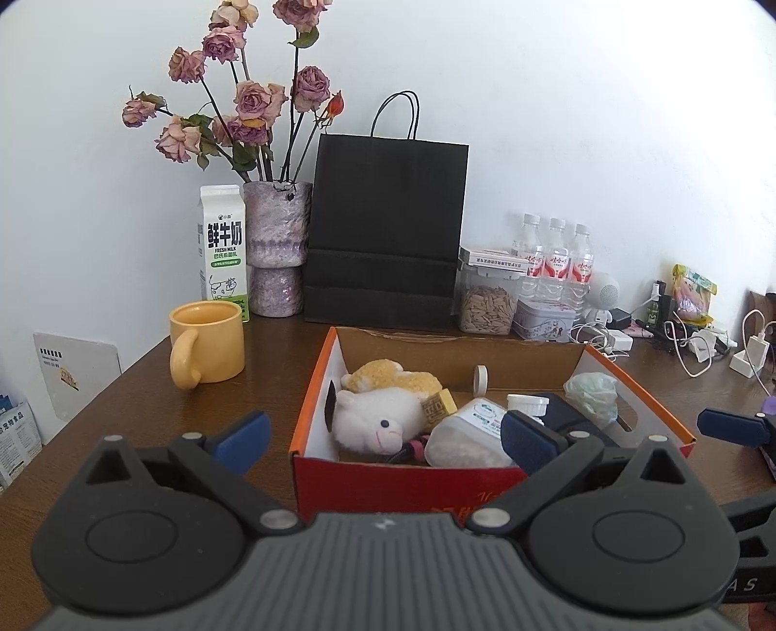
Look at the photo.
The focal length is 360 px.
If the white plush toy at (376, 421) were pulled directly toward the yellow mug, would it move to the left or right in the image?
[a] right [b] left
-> [b] left
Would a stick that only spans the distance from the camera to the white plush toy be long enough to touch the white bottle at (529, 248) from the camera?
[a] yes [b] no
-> [b] no
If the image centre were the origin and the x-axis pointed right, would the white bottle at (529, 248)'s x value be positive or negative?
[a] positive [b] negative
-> [a] positive
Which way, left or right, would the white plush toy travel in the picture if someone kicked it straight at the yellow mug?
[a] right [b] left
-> [b] left
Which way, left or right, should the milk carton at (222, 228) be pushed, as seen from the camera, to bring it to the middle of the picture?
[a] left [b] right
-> [b] right
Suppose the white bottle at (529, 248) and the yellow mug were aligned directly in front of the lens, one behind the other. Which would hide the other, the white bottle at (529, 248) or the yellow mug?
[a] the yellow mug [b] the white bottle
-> [a] the yellow mug
